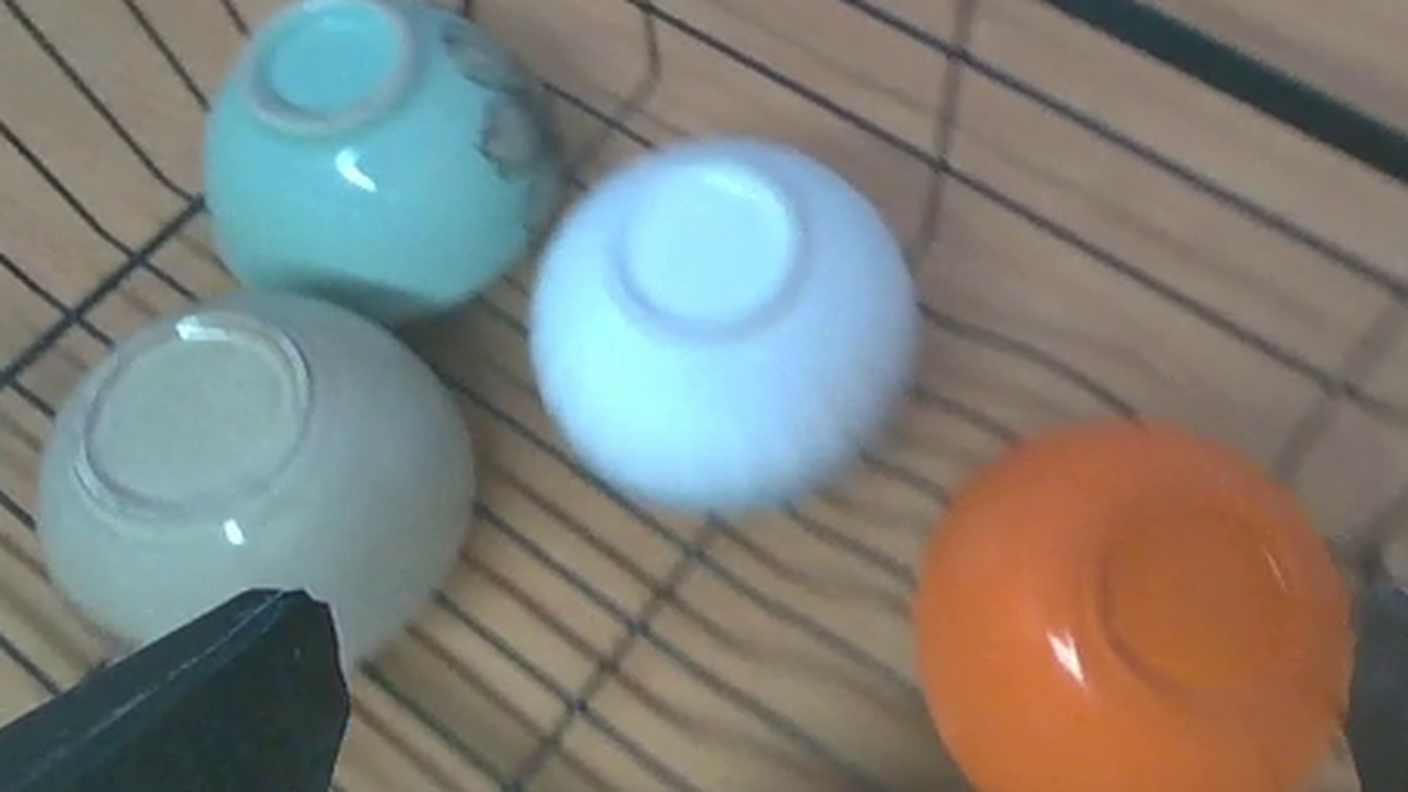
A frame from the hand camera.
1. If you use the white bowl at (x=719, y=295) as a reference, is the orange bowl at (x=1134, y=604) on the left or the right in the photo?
right
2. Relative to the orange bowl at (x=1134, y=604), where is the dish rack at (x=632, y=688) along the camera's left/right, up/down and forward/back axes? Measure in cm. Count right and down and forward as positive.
-13.1, 4.5, 6.6
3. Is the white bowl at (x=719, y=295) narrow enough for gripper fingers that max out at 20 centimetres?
Yes.
